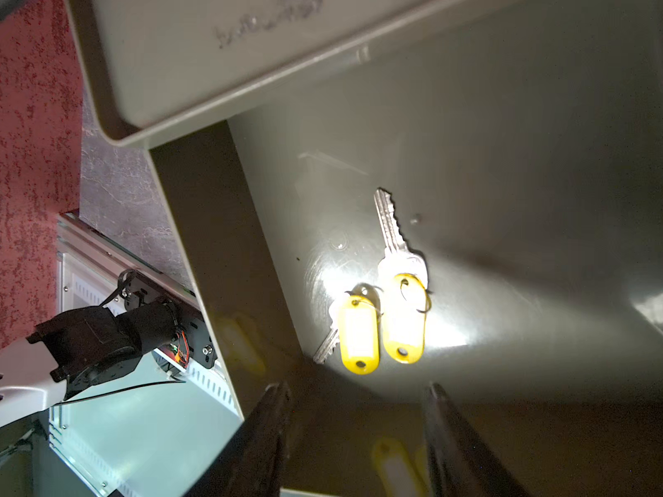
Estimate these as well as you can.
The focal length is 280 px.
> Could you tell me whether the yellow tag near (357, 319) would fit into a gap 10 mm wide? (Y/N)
N
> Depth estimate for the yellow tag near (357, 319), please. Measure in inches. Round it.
Approx. 6 in
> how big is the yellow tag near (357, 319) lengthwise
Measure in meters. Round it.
Approx. 0.05 m
